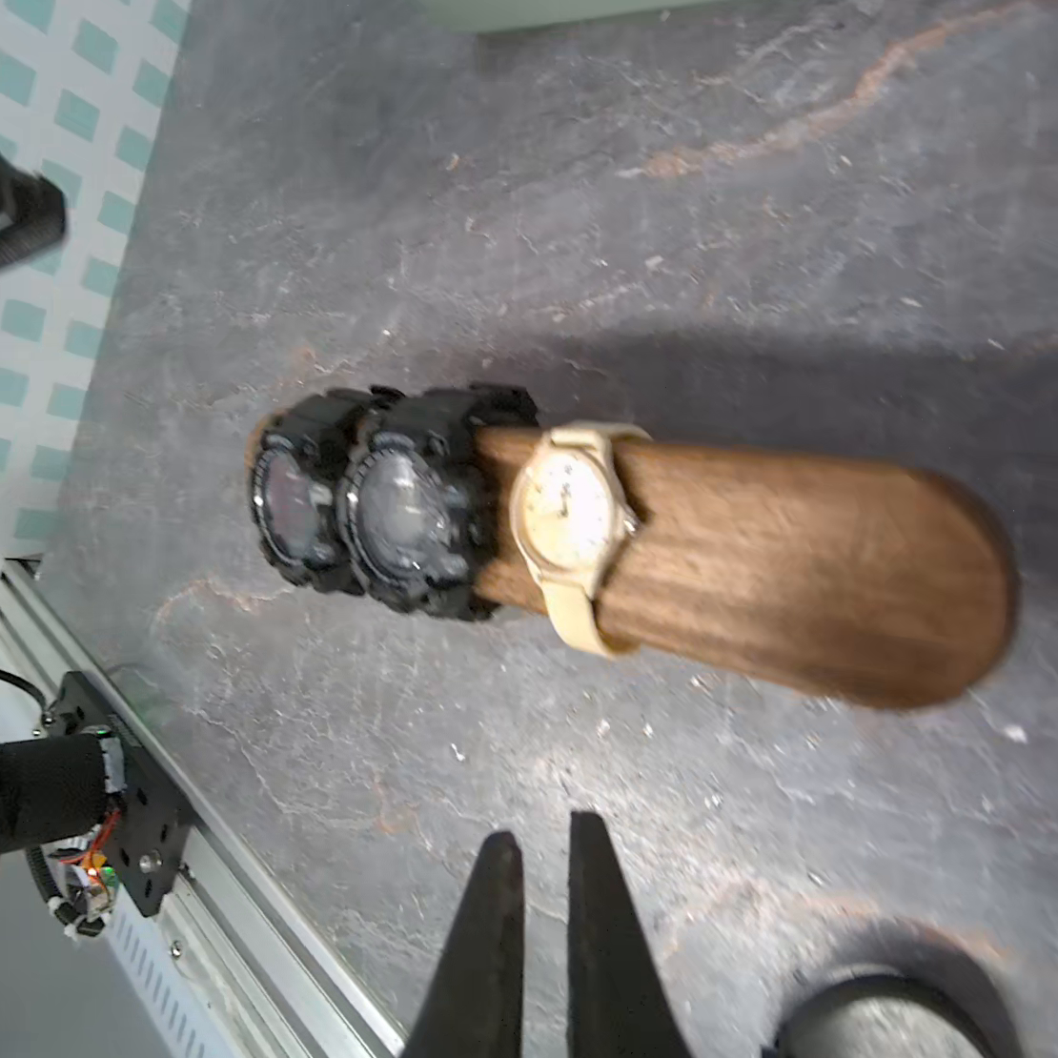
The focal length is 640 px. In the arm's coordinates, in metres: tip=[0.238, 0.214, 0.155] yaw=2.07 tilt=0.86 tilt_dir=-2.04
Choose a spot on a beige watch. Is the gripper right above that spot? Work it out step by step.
Beige watch: pixel (568, 514)
Where the gripper would land: (780, 764)
Offset right in the picture ≈ -0.028 m
Offset up in the picture ≈ 0.066 m
Picture right, in the arm's axes = (cos(yaw), sin(yaw)) = (cos(2.07), sin(2.07)) = (-0.479, 0.878)
Picture up, in the arm's axes = (-sin(yaw), cos(yaw)) = (-0.878, -0.479)
Move = offset right * picture right + offset up * picture up = -0.028 * (-0.479, 0.878) + 0.066 * (-0.878, -0.479) = (-0.045, -0.056) m
New position = tip + move = (0.238, 0.214) + (-0.045, -0.056) = (0.193, 0.158) m
Length of the move = sqrt((-0.045)^2 + (-0.056)^2) = 0.072 m
Lined up (within 0.02 m)? 0.072 >= 0.02, so no
